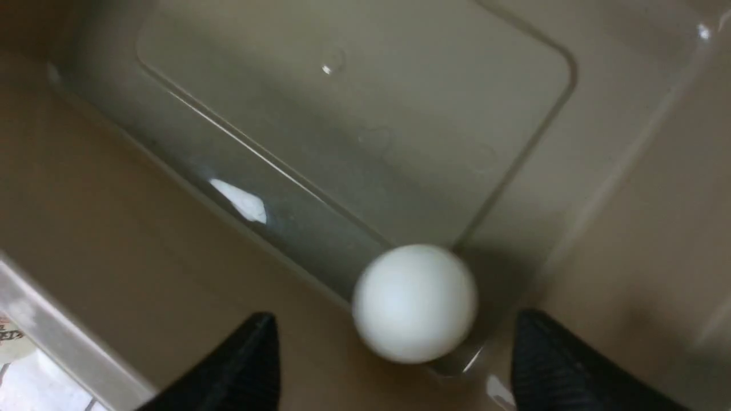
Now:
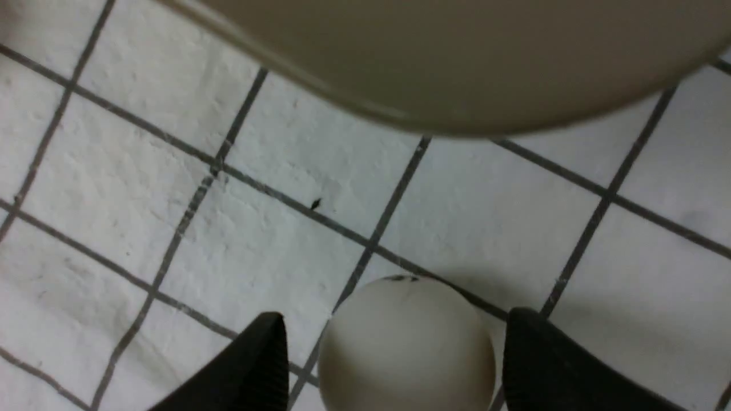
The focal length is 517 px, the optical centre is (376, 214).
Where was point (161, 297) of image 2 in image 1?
out of view
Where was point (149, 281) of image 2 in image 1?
out of view
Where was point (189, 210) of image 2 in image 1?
out of view
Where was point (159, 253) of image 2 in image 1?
out of view
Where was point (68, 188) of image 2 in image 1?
out of view
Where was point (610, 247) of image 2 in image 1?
out of view
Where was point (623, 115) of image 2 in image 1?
out of view
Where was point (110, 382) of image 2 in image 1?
out of view
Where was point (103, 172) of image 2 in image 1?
out of view
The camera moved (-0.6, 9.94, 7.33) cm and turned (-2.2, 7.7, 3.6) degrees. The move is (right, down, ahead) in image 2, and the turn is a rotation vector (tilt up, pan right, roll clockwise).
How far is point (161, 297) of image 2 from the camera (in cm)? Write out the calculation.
Match in image 1: out of view, so can't triangulate
Depth: about 15.3 cm
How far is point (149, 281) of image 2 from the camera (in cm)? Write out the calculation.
Match in image 1: out of view, so can't triangulate
Depth: about 15.3 cm
